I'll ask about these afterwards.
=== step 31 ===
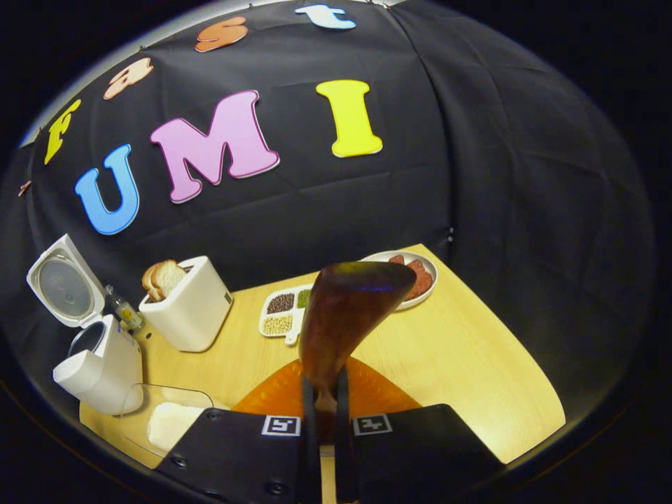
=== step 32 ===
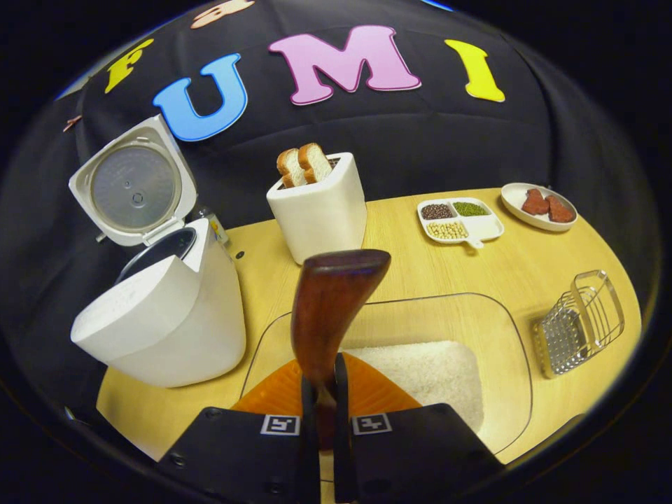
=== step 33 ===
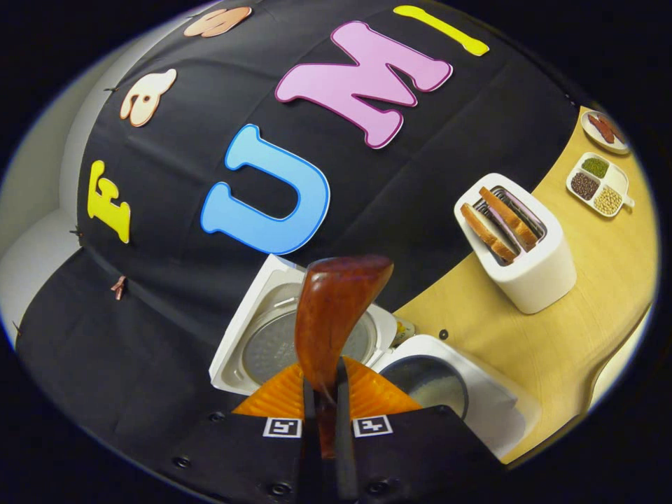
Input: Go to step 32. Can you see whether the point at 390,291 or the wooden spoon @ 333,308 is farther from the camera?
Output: The point at 390,291.
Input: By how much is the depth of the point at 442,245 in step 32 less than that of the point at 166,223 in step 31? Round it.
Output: 0.20m.
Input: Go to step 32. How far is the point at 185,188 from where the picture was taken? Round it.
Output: 0.31m.
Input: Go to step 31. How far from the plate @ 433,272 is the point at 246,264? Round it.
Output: 0.56m.
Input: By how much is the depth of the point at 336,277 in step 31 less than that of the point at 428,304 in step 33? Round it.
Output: 0.47m.
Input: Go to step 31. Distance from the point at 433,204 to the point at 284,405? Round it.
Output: 0.81m.
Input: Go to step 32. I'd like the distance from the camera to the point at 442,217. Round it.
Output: 0.43m.
